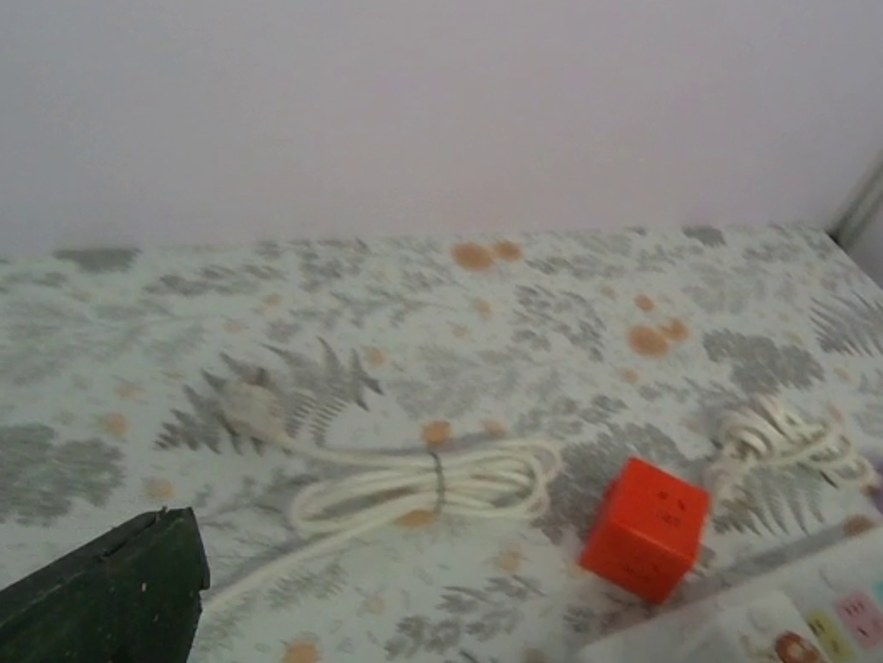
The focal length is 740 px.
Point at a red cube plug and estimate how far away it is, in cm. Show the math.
Location: (641, 550)
Endpoints: (621, 585), (675, 476)
Size in the image = sqrt((675 - 621)^2 + (585 - 476)^2) = 122 px
Physical size: about 7.8 cm
Distance = focal length * physical size / size in the image = 740 * 7.8 / 122 = 47.3 cm
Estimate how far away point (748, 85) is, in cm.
72.2
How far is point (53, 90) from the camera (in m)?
0.473
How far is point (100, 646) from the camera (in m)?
0.075
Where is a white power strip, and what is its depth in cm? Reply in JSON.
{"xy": [800, 623], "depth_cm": 39.7}
